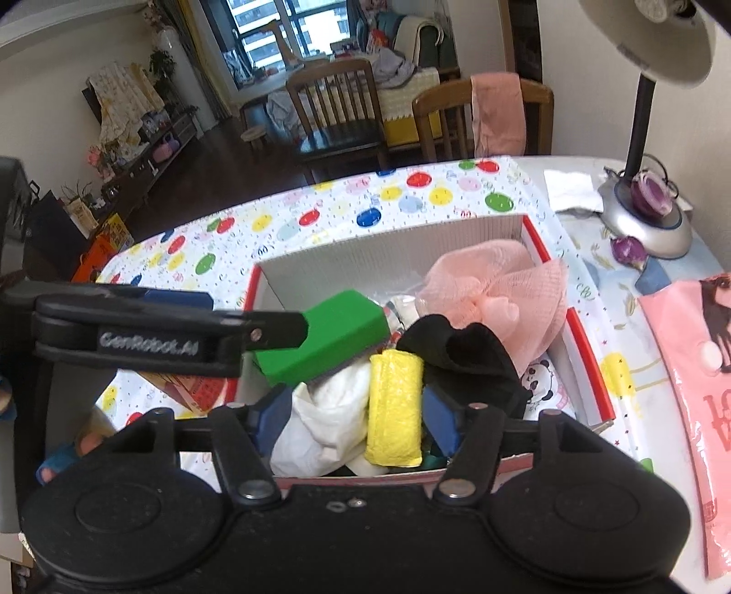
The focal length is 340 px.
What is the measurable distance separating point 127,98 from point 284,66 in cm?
197.3

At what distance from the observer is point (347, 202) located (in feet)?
1.816

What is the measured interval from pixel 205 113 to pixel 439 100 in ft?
14.209

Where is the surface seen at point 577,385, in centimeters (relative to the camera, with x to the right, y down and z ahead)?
(16.4, 5.5, 21.5)

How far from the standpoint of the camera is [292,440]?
0.236 meters

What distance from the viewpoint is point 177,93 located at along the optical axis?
10.870 ft

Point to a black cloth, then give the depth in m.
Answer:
[466, 352], 0.231 m

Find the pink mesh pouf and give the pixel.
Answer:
(498,293)

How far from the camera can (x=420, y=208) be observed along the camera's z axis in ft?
1.633

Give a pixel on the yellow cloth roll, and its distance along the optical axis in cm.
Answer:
(395, 407), 23.9 cm

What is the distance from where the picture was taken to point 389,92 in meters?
1.534

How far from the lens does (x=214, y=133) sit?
370.3 centimetres

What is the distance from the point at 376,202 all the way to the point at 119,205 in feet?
9.685

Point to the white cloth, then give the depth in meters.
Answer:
[320, 425], 0.237 meters

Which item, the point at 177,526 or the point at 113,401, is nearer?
the point at 177,526

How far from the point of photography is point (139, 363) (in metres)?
0.092

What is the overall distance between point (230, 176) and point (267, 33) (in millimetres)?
2731

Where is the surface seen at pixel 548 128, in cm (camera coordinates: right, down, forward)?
(58.5, -57.3, 83.0)

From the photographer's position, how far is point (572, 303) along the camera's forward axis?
0.336 metres

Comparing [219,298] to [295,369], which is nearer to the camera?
[295,369]

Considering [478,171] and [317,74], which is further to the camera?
[317,74]
